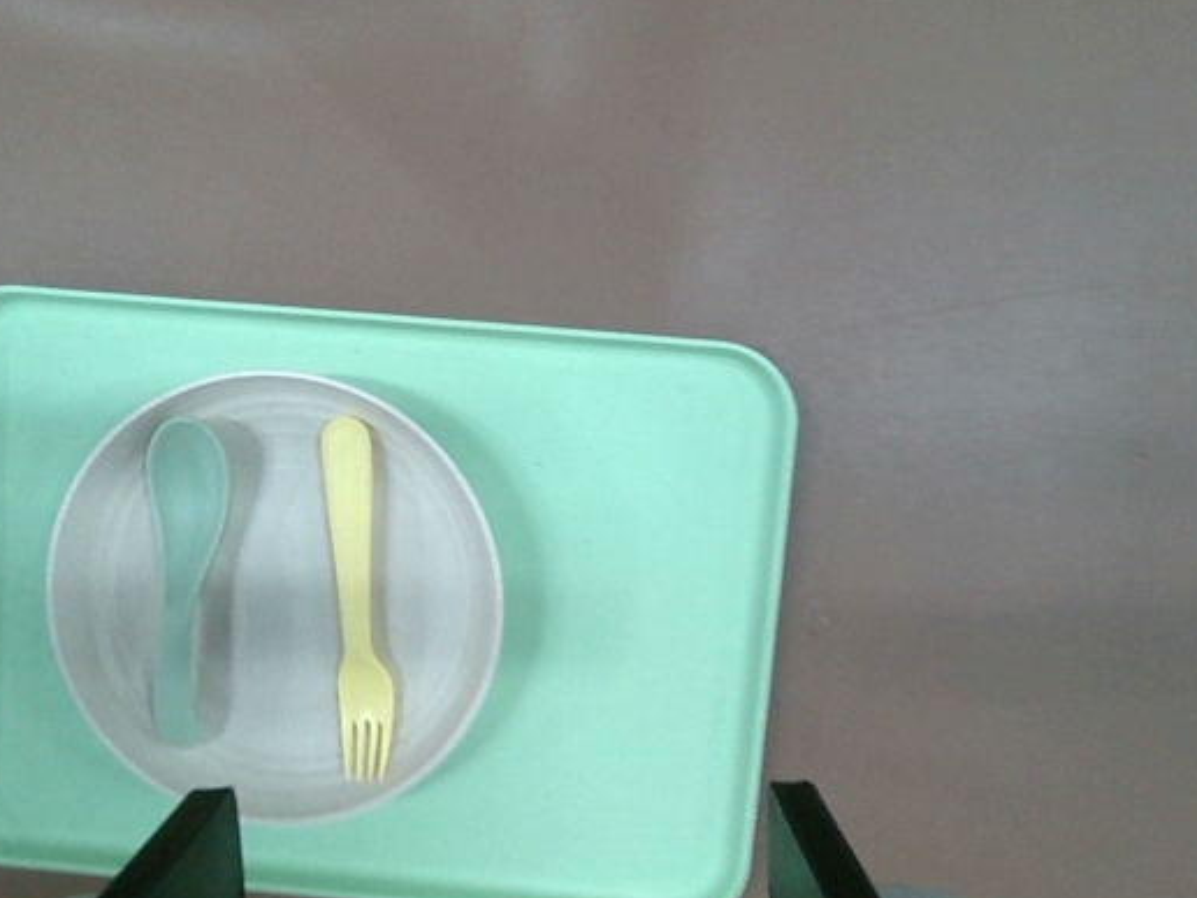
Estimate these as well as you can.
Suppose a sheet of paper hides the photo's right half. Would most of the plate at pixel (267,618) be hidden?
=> no
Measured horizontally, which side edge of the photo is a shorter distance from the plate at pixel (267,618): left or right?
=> left
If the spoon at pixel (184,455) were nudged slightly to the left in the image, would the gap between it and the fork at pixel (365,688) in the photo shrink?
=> no
